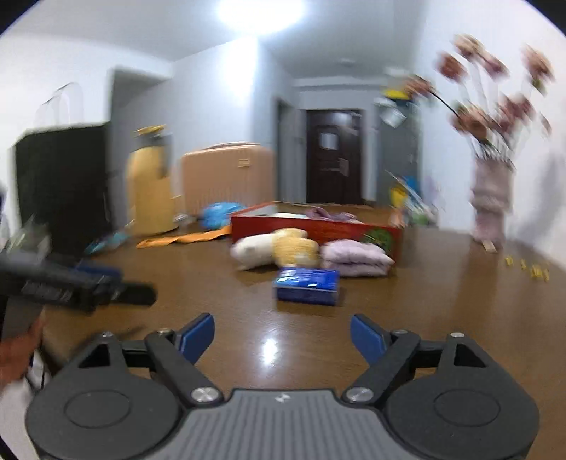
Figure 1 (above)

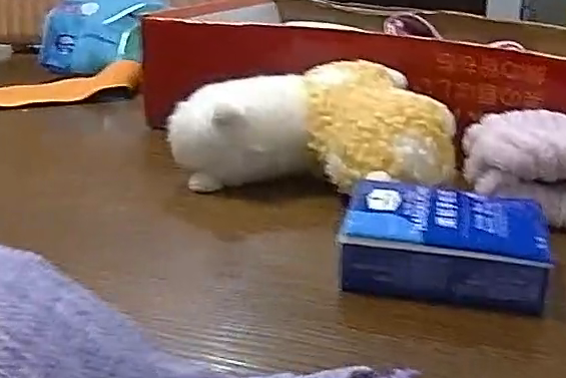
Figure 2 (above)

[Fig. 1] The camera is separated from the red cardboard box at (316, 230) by 43.9 cm.
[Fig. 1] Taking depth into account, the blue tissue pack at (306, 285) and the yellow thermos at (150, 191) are 54.3 cm apart.
